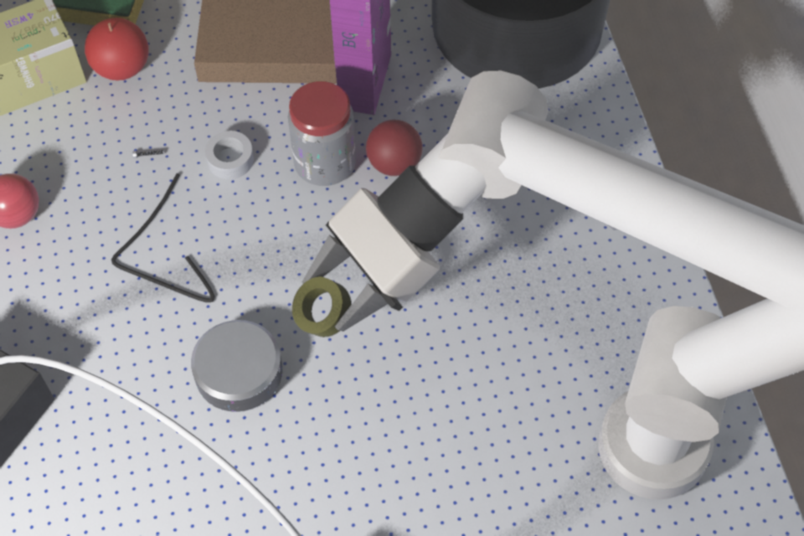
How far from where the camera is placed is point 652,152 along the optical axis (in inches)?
55.26

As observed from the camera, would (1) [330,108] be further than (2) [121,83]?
No

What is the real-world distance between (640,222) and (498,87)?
20.7 cm

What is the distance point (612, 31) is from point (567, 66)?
0.65m

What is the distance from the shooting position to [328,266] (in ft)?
4.03

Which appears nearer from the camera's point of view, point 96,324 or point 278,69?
point 96,324

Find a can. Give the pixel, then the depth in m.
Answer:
[237, 365], 1.241 m

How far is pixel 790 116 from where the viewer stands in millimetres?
1459

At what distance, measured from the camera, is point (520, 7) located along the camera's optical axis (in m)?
1.50

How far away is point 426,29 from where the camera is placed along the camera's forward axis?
149.1 cm

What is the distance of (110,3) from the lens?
1.48 metres

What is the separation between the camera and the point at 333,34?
132.7 centimetres

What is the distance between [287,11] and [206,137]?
173 millimetres

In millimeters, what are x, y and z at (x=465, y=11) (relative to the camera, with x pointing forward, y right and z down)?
(1366, 66, -267)

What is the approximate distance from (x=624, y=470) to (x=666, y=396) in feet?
0.54

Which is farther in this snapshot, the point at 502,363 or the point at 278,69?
the point at 278,69

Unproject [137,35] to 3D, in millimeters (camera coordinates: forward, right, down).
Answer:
(1422, -286, -252)

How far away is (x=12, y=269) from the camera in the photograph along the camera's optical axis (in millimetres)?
1337
